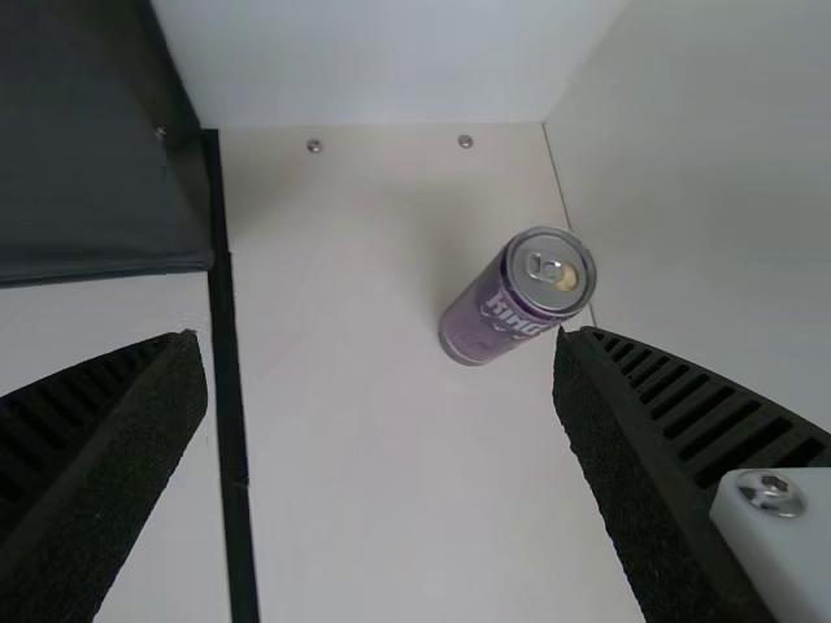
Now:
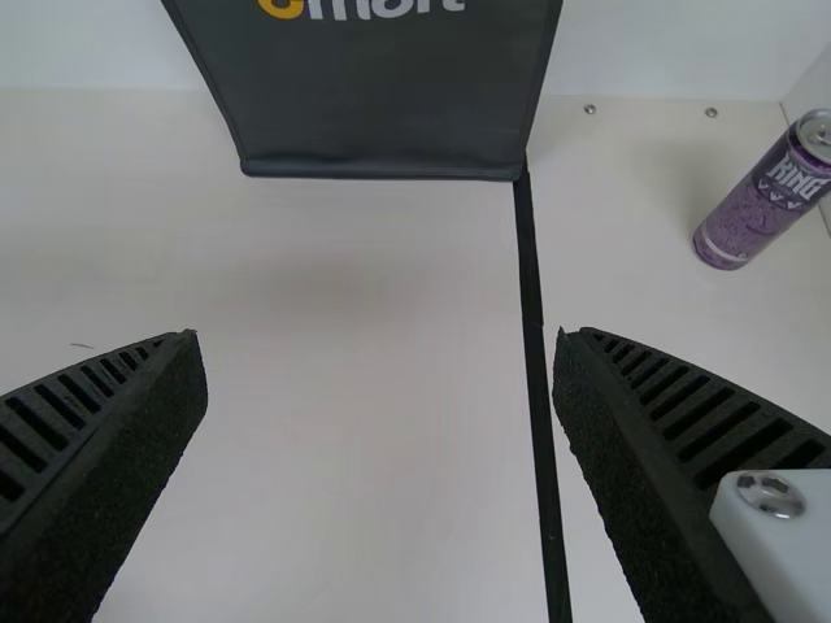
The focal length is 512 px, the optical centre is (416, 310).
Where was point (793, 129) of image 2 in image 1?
[505, 259]
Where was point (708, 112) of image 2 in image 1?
[461, 141]
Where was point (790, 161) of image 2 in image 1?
[504, 300]
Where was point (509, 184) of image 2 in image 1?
[202, 275]
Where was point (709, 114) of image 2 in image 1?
[463, 144]
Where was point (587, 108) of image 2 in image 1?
[310, 144]
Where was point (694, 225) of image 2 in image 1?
[441, 306]
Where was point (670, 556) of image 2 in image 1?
on the gripper
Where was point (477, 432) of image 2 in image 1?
out of view
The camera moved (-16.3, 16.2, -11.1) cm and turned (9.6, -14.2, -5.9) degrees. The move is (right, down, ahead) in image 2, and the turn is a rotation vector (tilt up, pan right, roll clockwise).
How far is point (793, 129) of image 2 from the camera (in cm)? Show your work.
Same point in image 1: (505, 259)
Lens distortion: small
With the camera's turn undone = (505, 259) rotated by (-9.6, 14.2, 5.9) degrees = (645, 362)
Shift in y = 362 − 129 = 233 px
Pixels from centre = 362 − 310 = 52 px
Depth = (focal length × move down − pixels from centre × move ahead) / shift = (512 × 16.2 − 52 × (-11.1)) / 233 = (8294.4 − (-577.2)) / 233 = 8871.6 / 233 = 38.1 cm
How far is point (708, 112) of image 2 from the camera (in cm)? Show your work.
Same point in image 1: (461, 141)
Lens distortion: small
With the camera's turn undone = (461, 141) rotated by (-9.6, 14.2, 5.9) degrees = (603, 238)
Shift in y = 238 − 112 = 126 px
Pixels from centre = 238 − 310 = -72 px
Depth = (focal length × move down − pixels from centre × move ahead) / shift = (512 × 16.2 − (-72) × (-11.1)) / 126 = (8294.4 − 799.2) / 126 = 7495.2 / 126 = 59.5 cm
